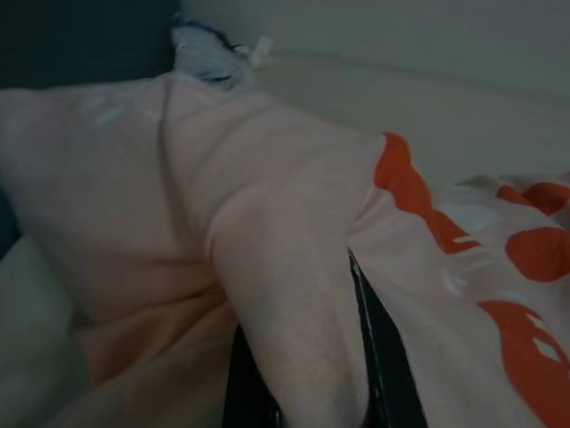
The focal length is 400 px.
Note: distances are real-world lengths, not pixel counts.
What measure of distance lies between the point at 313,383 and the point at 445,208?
181mm

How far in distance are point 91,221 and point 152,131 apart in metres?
0.035

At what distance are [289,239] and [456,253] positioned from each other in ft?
0.425

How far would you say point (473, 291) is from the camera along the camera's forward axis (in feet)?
0.522

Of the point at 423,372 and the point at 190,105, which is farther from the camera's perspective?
the point at 190,105

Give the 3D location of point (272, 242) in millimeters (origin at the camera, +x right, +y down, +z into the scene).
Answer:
(-2, 5, 75)

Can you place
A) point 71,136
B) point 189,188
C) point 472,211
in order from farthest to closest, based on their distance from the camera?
point 472,211, point 71,136, point 189,188

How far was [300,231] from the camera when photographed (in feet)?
0.257

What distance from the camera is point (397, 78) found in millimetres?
874

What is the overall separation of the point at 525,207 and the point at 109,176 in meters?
0.223

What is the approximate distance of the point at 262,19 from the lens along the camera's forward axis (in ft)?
2.817

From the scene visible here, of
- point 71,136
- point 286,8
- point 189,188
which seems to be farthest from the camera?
point 286,8

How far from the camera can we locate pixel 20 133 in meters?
0.144

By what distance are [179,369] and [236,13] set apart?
0.908m

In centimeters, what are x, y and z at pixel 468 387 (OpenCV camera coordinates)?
(4.3, 4.1, 9.4)

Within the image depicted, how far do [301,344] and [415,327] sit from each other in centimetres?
4.3

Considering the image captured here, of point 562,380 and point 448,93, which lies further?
point 448,93

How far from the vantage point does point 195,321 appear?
0.112 m

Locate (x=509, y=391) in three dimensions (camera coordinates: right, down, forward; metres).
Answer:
(0.061, 0.048, 0.109)

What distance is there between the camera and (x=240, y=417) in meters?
0.063

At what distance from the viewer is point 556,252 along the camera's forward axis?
196 millimetres

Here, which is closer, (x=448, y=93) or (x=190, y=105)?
(x=190, y=105)

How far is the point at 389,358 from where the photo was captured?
0.069 m
